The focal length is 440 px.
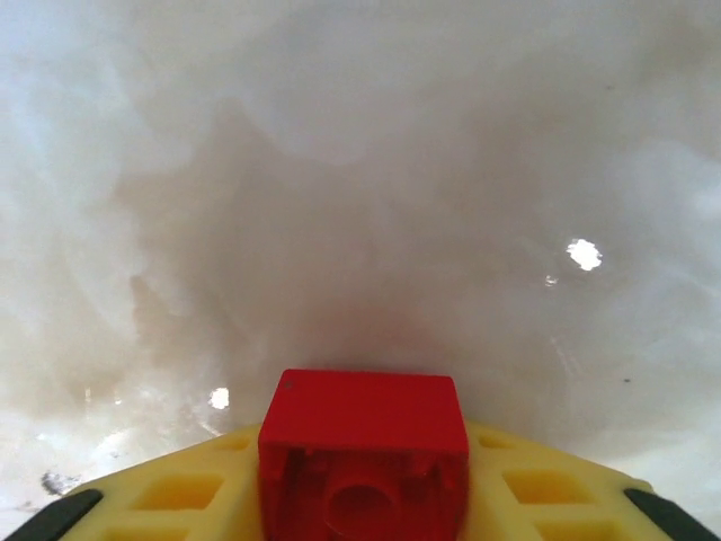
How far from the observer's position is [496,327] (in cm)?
8.3

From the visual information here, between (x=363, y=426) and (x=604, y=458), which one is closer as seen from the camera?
(x=363, y=426)

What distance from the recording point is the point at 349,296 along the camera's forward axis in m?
0.08

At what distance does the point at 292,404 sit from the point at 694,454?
83 millimetres

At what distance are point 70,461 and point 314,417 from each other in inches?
2.74

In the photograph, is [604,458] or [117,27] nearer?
[117,27]

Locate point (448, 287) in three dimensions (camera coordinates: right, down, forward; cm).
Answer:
(1.6, 0.2, 8.1)

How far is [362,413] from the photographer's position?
75 mm

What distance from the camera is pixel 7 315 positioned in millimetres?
89

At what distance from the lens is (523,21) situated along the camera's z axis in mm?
65

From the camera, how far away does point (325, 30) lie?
6.7cm

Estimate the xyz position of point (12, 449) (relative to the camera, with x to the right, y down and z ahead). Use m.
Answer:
(-0.081, 0.040, 0.102)

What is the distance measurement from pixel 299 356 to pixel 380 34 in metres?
0.06

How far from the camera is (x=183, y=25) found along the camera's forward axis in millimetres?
68

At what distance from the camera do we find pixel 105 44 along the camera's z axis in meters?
0.07

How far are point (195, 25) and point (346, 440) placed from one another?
69 millimetres

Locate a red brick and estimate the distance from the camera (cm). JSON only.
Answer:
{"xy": [364, 434], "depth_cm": 7.0}
